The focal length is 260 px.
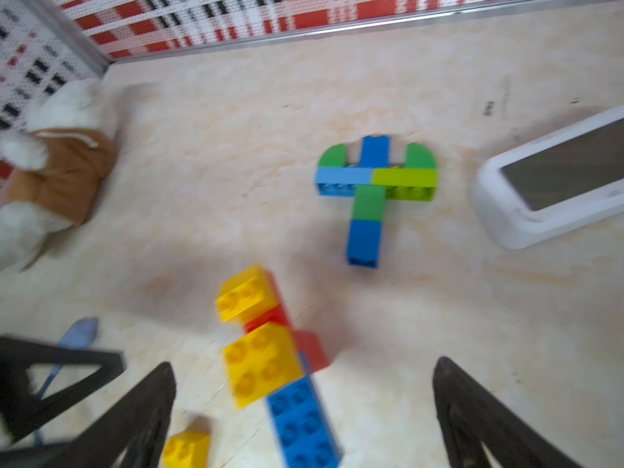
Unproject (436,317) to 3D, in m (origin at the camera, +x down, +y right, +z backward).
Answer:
(0.073, 0.117, -0.255)

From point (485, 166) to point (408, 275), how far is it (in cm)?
11.8

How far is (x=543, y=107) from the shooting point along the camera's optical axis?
11.91 inches

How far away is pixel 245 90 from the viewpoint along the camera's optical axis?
1.415ft

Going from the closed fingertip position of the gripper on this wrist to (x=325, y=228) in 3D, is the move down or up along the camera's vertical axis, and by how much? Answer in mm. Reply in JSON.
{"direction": "up", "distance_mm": 55}

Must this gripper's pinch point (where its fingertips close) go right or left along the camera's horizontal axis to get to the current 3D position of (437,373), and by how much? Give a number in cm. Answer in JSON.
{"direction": "right", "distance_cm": 4.9}

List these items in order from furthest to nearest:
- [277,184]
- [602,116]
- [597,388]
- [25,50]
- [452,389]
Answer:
[25,50] > [277,184] > [602,116] > [597,388] > [452,389]

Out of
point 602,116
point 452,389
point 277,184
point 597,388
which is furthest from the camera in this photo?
point 277,184

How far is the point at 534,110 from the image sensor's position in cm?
30.3

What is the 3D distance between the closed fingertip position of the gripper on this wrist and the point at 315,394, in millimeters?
91

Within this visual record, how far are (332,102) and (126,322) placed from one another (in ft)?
1.299

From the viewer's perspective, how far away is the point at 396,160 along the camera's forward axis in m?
0.321

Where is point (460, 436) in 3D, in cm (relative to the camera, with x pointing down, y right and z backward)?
(6.0, 4.7, -8.7)

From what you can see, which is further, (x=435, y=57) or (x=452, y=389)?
(x=435, y=57)

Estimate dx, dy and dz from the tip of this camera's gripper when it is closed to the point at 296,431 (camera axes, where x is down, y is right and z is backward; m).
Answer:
(0.064, -0.005, -0.067)

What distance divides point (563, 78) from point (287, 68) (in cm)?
35.7

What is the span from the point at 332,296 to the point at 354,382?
3.03 inches

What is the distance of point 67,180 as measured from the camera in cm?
36.1

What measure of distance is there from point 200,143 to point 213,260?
194 mm

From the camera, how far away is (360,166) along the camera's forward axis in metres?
0.293

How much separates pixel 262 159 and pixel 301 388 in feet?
0.940

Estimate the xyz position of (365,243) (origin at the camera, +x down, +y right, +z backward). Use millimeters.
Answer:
(9, 52, -261)

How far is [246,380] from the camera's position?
14.3 centimetres

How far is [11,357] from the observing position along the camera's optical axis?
0.158 metres

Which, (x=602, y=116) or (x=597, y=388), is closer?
(x=597, y=388)

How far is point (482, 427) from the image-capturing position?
0.077 meters

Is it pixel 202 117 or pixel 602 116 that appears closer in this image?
pixel 602 116
